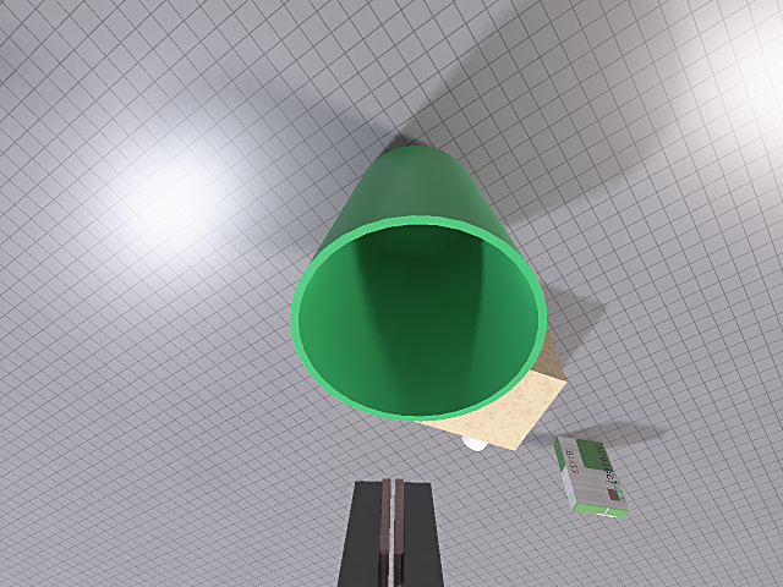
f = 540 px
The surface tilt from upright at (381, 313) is 7 deg.
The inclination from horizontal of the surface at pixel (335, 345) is 83 deg.
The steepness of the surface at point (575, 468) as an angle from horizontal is 90 deg.
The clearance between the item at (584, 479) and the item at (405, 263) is 16.3 cm.
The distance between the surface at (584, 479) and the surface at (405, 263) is 19.0 cm.
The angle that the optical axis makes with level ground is 57 deg.
